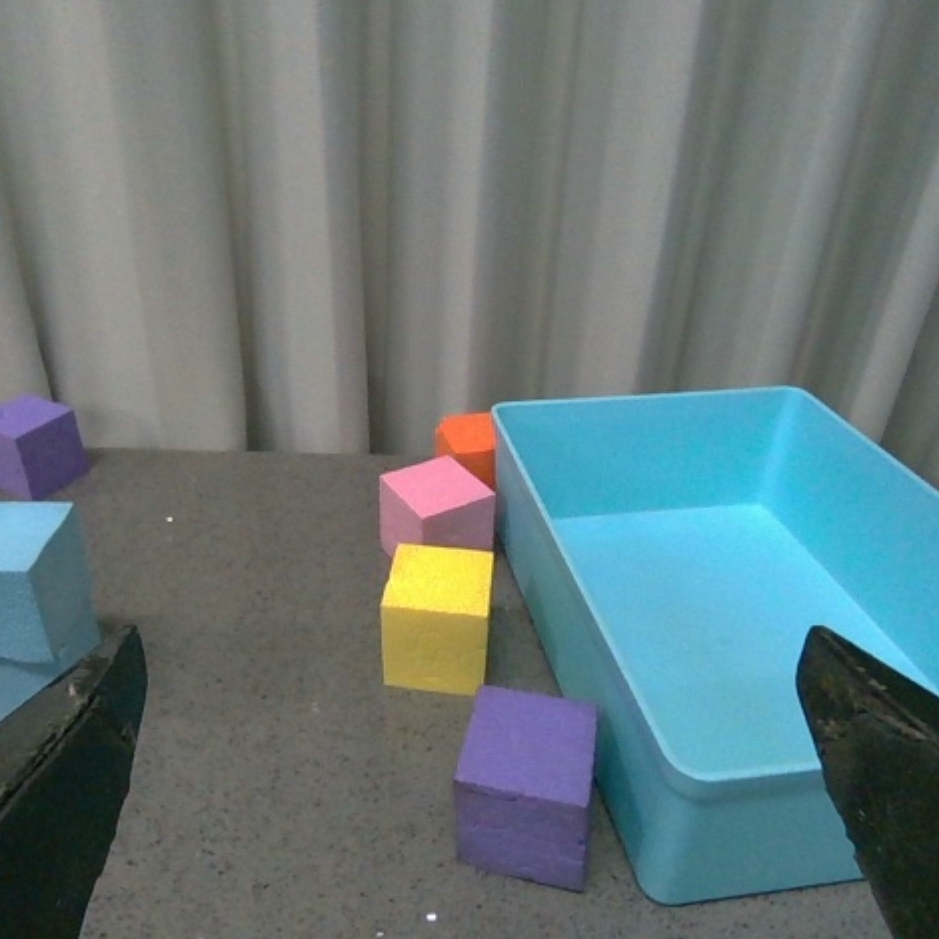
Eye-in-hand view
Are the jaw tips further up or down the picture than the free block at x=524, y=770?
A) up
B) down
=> A)
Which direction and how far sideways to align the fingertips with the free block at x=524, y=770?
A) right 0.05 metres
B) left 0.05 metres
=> A)
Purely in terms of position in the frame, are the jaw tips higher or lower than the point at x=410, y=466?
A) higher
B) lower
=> B)
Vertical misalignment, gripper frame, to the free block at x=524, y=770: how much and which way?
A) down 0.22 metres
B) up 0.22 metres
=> A)
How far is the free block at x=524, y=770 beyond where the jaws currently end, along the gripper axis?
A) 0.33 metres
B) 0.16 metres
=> B)
